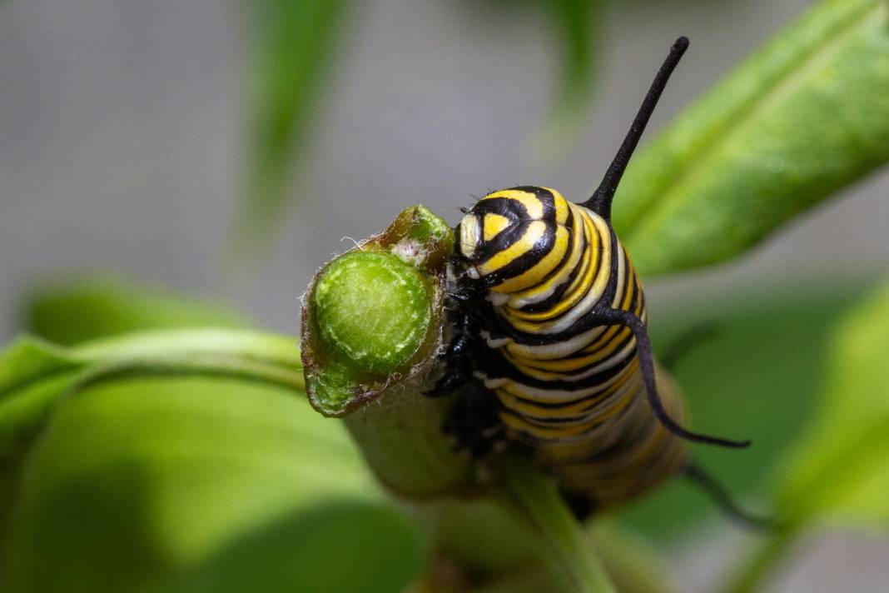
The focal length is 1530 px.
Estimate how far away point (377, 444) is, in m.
0.067
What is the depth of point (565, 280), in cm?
6.3
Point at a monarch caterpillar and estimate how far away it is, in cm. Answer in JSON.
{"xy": [565, 340], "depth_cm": 6.4}
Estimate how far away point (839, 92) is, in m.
0.075
